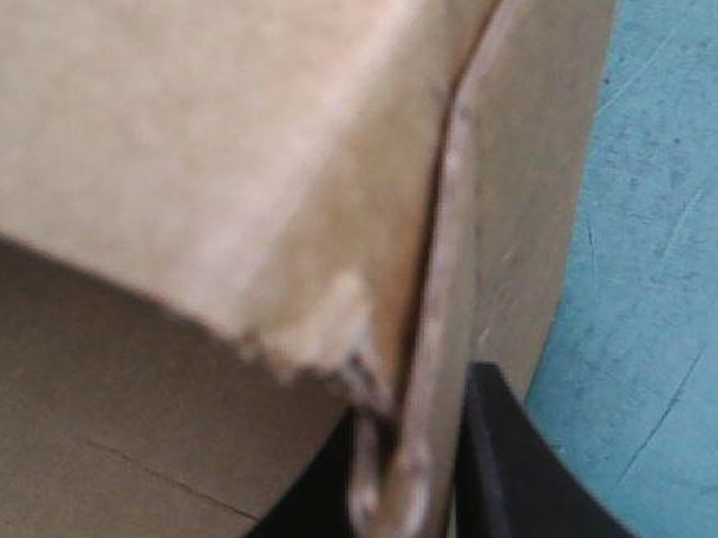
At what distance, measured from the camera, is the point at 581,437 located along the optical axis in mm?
235

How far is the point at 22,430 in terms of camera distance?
25.1 cm

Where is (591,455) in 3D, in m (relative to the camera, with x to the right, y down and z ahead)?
(0.067, 0.053, 0.233)

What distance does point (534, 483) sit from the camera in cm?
8.7

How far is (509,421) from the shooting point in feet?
0.330

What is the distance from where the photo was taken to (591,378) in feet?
0.783

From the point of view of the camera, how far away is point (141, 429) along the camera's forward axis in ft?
0.794

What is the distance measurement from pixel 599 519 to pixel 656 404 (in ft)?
0.544

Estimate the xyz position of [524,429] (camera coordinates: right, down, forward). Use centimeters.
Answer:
(2.0, 1.9, 9.8)

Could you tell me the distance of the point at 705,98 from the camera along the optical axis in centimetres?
25.4

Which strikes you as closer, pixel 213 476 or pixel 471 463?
pixel 471 463

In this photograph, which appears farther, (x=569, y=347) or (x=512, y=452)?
(x=569, y=347)

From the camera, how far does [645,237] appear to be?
24.6 cm

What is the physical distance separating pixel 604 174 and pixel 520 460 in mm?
182

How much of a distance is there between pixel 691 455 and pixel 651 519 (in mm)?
21

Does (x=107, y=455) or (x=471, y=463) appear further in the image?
(x=107, y=455)

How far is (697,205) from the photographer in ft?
0.805

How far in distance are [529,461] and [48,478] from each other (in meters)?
0.194

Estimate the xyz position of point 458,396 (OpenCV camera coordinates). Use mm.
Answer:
(13, 16, 105)

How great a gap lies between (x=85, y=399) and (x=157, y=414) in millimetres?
23

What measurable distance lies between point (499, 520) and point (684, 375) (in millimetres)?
174
